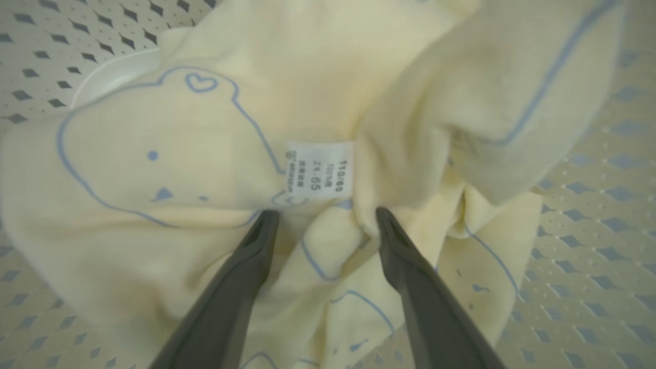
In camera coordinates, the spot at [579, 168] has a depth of 7.9 in.
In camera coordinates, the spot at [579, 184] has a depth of 7.9 in.
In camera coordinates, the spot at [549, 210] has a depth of 7.7 in.
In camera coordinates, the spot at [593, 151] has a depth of 7.9 in.
